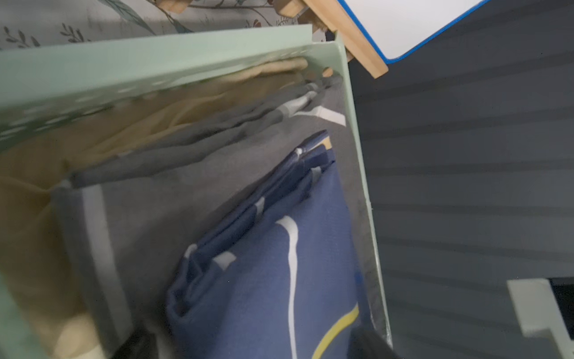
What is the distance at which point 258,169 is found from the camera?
0.141m

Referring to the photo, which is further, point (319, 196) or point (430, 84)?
point (430, 84)

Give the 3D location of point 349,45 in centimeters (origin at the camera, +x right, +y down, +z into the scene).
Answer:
(4.9, -10.1, 24.8)

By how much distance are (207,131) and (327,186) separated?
3.74 inches

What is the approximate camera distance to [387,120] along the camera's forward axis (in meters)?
0.474

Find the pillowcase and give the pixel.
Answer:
(267,299)

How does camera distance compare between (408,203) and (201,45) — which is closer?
(201,45)

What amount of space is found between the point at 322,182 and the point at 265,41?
85mm

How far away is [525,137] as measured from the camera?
404 millimetres

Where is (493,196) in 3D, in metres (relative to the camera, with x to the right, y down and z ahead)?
(0.269, 0.020, 0.436)

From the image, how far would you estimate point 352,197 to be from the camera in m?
0.239

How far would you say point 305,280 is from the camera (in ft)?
0.469

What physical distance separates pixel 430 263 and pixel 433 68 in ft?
0.896

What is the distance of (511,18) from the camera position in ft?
1.240

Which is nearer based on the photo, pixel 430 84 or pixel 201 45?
pixel 201 45

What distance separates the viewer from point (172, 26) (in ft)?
0.639

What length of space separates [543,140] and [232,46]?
42.8 cm

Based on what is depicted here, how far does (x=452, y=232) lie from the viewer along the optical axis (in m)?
0.473
